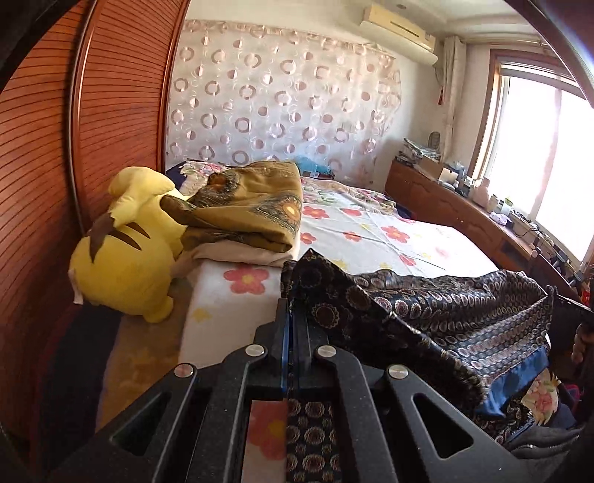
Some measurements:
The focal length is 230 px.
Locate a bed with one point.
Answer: (390, 238)
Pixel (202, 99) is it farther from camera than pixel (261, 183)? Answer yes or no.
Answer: yes
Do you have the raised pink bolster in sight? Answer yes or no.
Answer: no
